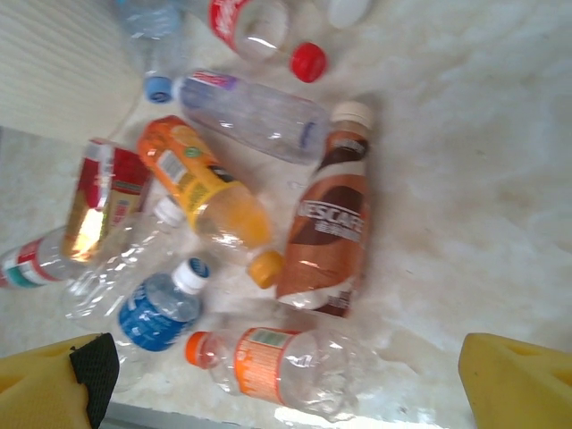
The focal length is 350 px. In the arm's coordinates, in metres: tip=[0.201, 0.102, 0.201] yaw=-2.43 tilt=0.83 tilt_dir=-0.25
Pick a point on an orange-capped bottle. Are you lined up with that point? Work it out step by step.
Orange-capped bottle: at (277, 366)
Going straight down, the gripper lands at: (427, 311)
Gap right in the image ≈ -0.090 m
Gap up in the image ≈ -0.036 m
Image right, in the arm's axes = (cos(yaw), sin(yaw)) = (cos(-2.43), sin(-2.43)) = (-0.757, -0.653)
Image up, in the arm's axes = (-sin(yaw), cos(yaw)) = (0.653, -0.757)
Move = gap right × image right + gap up × image up = -0.090 × (-0.757, -0.653) + (-0.036) × (0.653, -0.757) = (0.045, 0.086) m
Target = tip + move = (0.201, 0.102) + (0.045, 0.086) = (0.246, 0.188) m
Length of the move = √(0.045² + 0.086²) = 0.097 m
Lined up (within 0.02 m)? 0.097 ≥ 0.02, so no
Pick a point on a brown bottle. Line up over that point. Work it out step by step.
Brown bottle: at (326, 237)
Going straight down, the gripper lands at: (427, 311)
Gap right in the image ≈ -0.050 m
Gap up in the image ≈ 0.051 m
Image right, in the arm's axes = (cos(yaw), sin(yaw)) = (cos(-2.43), sin(-2.43)) = (-0.757, -0.653)
Image up, in the arm's axes = (-sin(yaw), cos(yaw)) = (0.653, -0.757)
Move = gap right × image right + gap up × image up = -0.050 × (-0.757, -0.653) + 0.051 × (0.653, -0.757) = (0.071, -0.006) m
Target = tip + move = (0.201, 0.102) + (0.071, -0.006) = (0.272, 0.096) m
Length of the move = √(0.071² + (-0.006)²) = 0.071 m
Lined up already (within 0.02 m)? 0.071 ≥ 0.02, so no
